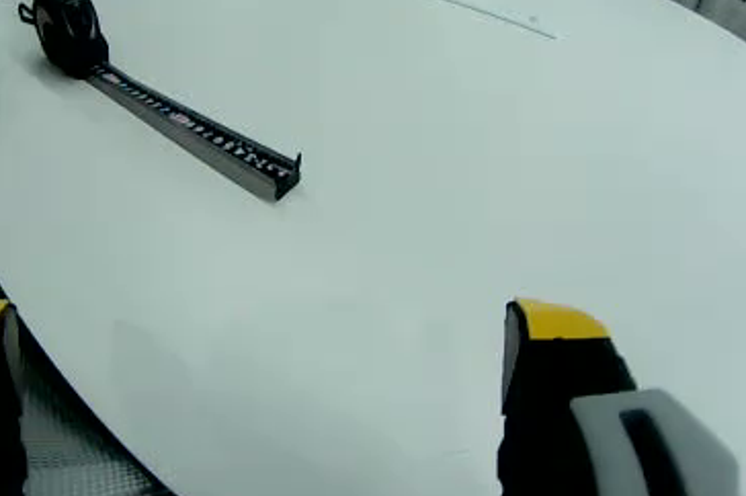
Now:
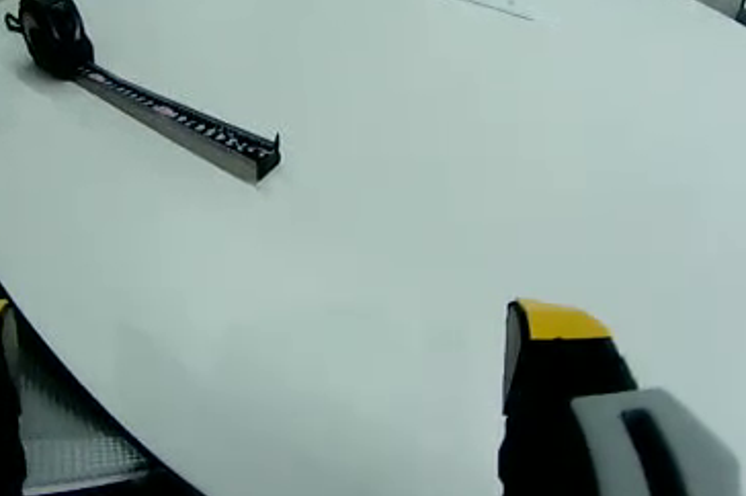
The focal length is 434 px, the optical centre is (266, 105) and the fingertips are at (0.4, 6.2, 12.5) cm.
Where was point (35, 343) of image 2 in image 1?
[37, 353]
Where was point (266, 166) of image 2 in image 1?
[285, 185]
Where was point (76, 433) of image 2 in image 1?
[76, 459]
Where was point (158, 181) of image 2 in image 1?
[172, 193]
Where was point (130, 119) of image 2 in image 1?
[143, 125]
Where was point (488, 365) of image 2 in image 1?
[486, 368]
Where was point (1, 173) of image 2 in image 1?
[7, 168]
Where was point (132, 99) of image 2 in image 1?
[147, 104]
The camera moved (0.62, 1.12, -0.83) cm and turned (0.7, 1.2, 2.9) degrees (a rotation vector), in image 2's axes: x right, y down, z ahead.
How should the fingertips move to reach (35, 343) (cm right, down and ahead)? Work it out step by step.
In image 1: (37, 353)
Lens distortion: too large to triangulate
Depth ≈ 19.1 cm
Right of the camera ≈ -12.9 cm
Down from the camera ≈ 13.3 cm
Offset = (right, down, depth) − fingertips = (-12.9, 13.3, 19.1) − (0.4, 6.2, 12.5) = (-13.3, 7.1, 6.6) cm
Between the fingers? no
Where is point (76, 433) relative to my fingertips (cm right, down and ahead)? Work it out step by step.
In image 1: (76, 459)
Lens distortion: too large to triangulate
Depth ≈ 13.8 cm
Right of the camera ≈ -8.4 cm
Down from the camera ≈ 14.6 cm
Offset = (right, down, depth) − fingertips = (-8.4, 14.6, 13.8) − (0.4, 6.2, 12.5) = (-8.8, 8.4, 1.3) cm
Between the fingers? no
